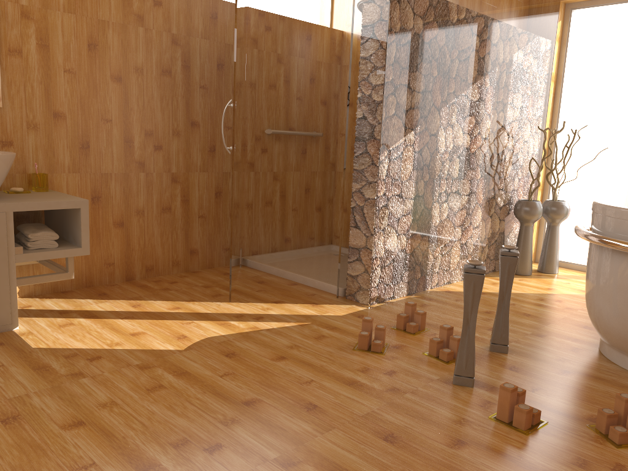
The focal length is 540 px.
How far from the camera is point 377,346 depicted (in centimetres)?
236

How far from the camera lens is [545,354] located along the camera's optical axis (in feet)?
8.01

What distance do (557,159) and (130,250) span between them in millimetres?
3270

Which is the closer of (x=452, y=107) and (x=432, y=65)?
(x=432, y=65)

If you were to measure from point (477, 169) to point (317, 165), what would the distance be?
1273 mm

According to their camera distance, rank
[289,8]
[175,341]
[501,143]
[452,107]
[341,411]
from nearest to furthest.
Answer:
1. [341,411]
2. [175,341]
3. [452,107]
4. [501,143]
5. [289,8]

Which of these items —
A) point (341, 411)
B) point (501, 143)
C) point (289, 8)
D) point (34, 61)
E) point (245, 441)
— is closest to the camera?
point (245, 441)

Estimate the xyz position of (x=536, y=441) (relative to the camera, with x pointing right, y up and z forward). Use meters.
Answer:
(0.70, -0.64, 1.70)

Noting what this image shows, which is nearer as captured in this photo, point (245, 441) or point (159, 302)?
point (245, 441)

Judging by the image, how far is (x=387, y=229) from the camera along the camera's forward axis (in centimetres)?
299

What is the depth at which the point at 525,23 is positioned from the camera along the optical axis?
372cm

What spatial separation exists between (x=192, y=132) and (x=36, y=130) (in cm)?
93

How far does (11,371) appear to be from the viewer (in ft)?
6.60

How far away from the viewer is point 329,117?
430 centimetres

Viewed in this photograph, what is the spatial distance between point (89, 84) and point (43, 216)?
29.9 inches

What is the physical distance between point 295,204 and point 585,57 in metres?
2.44

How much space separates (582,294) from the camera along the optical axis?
3.50 metres

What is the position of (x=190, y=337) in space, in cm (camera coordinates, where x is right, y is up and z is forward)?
(-55, -46, 244)

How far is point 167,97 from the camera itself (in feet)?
10.8

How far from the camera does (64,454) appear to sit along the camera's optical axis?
4.99 feet

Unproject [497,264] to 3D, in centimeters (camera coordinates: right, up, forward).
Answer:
(135, -21, 399)

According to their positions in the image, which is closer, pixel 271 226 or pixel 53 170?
pixel 53 170

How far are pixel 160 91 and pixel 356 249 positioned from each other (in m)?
1.51
